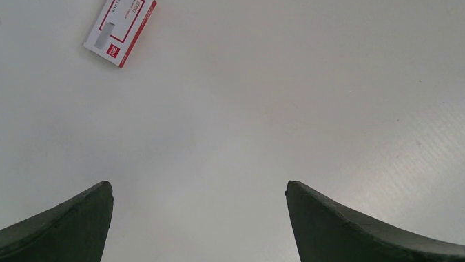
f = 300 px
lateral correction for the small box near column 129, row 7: left
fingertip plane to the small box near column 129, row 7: 0.19 m
